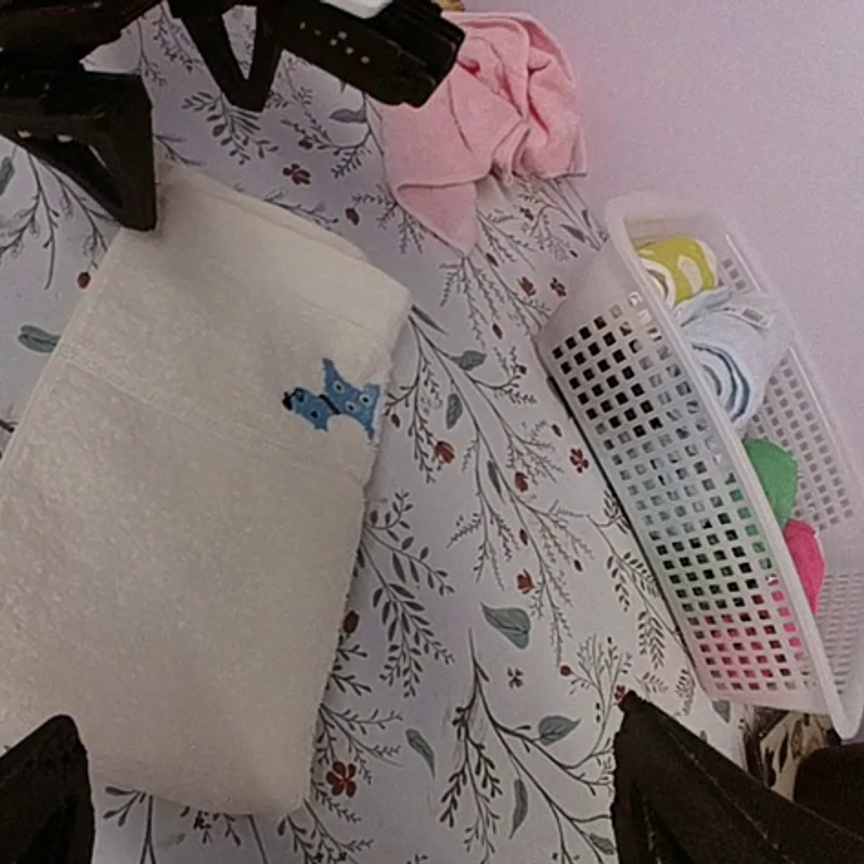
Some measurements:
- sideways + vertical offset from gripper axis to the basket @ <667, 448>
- Right by 17.4 centimeters; down by 5.0 centimeters.
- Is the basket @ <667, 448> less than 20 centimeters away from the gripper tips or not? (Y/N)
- N.
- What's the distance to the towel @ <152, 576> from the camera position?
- 19.3 centimeters.
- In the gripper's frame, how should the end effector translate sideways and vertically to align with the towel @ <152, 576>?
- Left by 6.3 centimeters; down by 3.7 centimeters.
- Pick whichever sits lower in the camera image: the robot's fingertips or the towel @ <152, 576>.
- The robot's fingertips.
